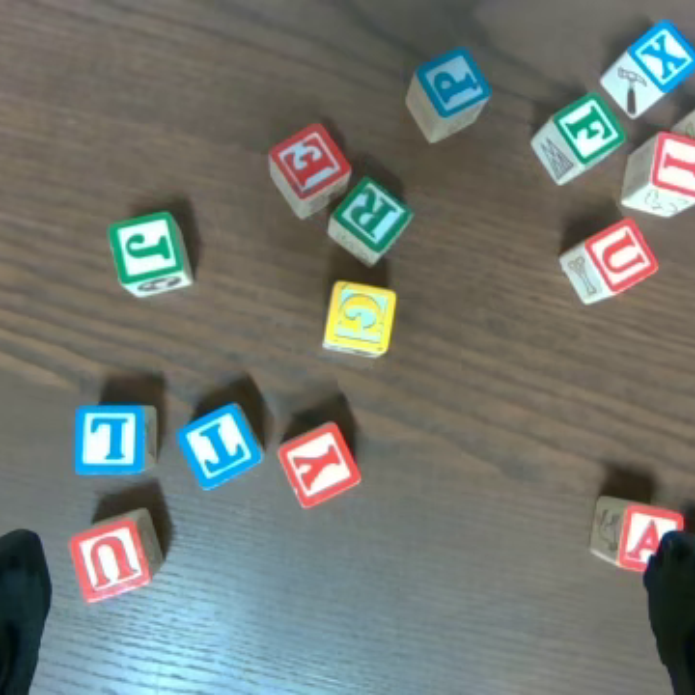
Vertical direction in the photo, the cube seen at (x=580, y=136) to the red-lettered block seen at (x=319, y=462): down.
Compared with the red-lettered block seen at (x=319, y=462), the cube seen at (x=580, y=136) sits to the right in the photo.
